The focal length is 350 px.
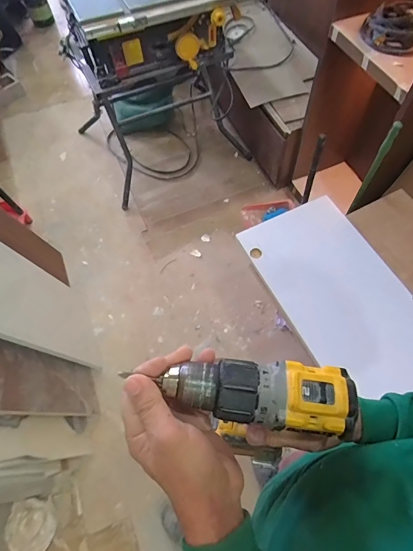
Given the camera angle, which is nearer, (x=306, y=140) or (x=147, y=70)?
(x=147, y=70)

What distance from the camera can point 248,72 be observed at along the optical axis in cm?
169.0

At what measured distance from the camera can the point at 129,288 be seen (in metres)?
1.641

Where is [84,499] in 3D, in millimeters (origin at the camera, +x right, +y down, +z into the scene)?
(-431, 797, 1300)

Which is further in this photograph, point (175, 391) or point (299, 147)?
point (299, 147)

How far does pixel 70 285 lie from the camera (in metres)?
1.604

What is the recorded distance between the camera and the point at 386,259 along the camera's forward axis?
40.76 inches

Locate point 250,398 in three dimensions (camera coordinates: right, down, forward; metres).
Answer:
(0.038, 0.107, 0.311)

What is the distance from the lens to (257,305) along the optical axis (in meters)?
1.586

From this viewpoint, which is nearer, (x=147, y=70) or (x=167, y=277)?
(x=147, y=70)

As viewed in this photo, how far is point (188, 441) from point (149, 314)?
1297 mm

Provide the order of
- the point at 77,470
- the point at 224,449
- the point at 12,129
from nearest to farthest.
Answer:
the point at 224,449
the point at 77,470
the point at 12,129

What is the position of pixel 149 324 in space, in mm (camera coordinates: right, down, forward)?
(-248, 211, 1549)

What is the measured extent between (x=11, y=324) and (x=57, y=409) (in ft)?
1.168

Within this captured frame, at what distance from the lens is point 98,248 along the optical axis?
69.39 inches

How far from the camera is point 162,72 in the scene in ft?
4.864

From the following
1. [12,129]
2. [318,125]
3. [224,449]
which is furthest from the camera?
[12,129]

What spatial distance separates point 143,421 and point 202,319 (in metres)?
1.253

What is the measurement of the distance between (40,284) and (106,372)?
1.440 ft

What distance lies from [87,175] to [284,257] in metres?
1.382

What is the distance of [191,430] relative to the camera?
0.304m

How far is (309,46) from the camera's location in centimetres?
182.4

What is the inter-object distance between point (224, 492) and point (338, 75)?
139.6 cm
